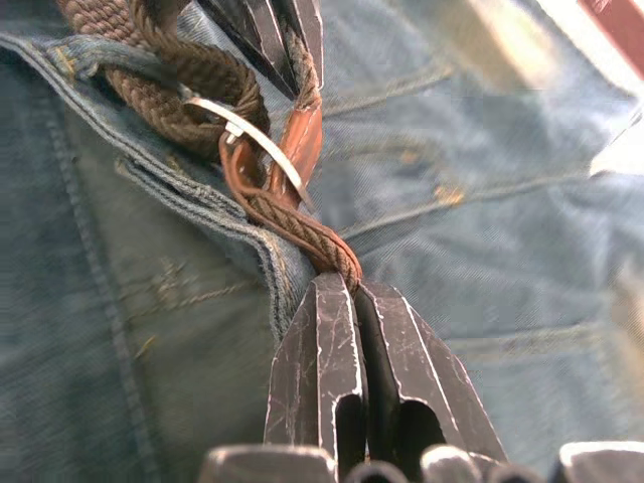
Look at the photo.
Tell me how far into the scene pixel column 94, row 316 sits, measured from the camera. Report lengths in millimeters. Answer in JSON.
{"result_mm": 119}

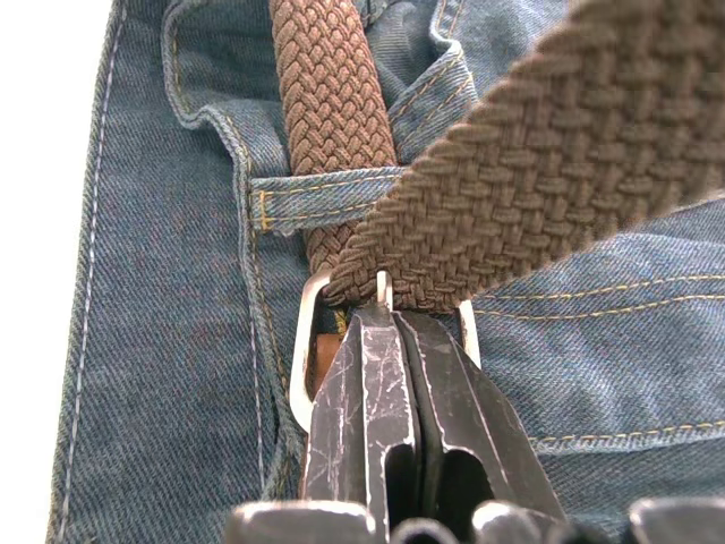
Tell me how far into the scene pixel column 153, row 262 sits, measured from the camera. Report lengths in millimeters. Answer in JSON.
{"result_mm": 109}

